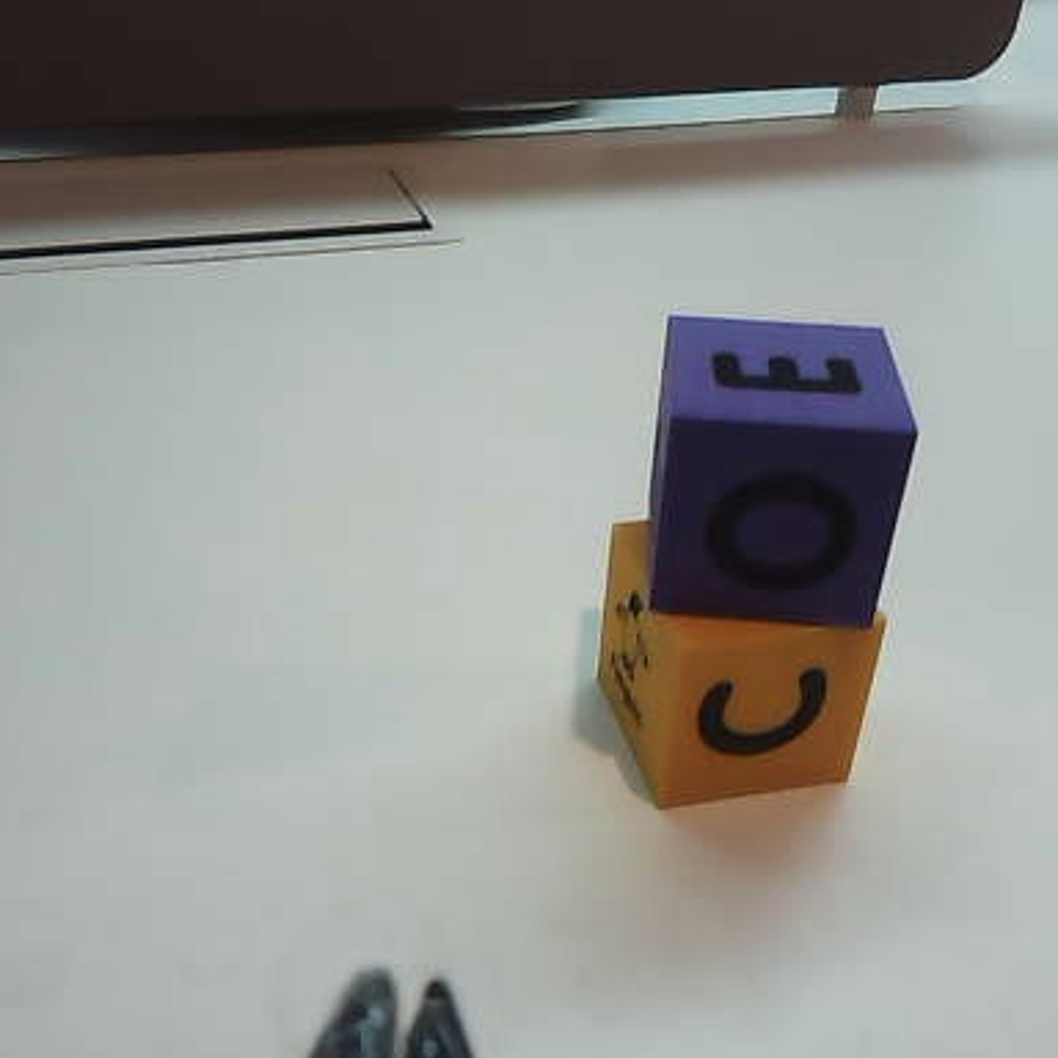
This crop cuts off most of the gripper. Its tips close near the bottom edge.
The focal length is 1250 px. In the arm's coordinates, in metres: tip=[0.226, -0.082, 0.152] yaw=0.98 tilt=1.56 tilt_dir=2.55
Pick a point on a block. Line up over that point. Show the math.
Block: at (783, 455)
Spot straight below the gripper: below the image
Offset right in the image: about 0.061 m
Offset up in the image: about 0.168 m
Image right, in the arm's axes = (cos(yaw), sin(yaw)) = (cos(0.98), sin(0.98)) = (0.557, 0.830)
Image up, in the arm's axes = (-sin(yaw), cos(yaw)) = (-0.830, 0.557)
Move = offset right * image right + offset up * image up = 0.061 * (0.557, 0.830) + 0.168 * (-0.830, 0.557) = (-0.105, 0.144) m
Target = tip + move = (0.226, -0.082) + (-0.105, 0.144) = (0.121, 0.062) m
Distance to move = sqrt((-0.105)^2 + 0.144^2) = 0.178 m
Already lined up (within 0.02 m)? 0.178 >= 0.02, so no
